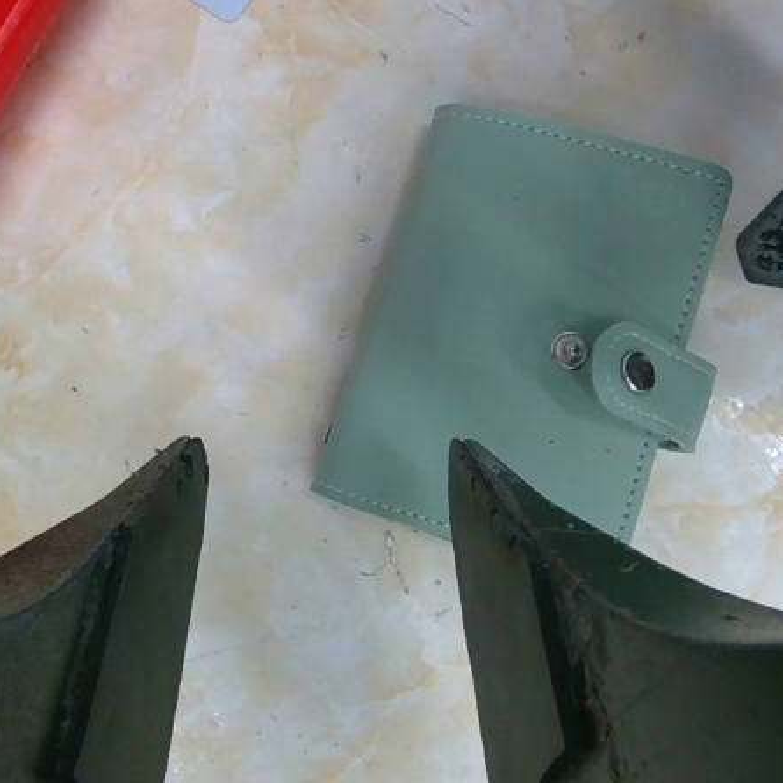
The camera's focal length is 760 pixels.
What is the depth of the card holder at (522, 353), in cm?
18.0
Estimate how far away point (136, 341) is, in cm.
21.1
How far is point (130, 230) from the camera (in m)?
0.21
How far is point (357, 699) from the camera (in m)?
0.20
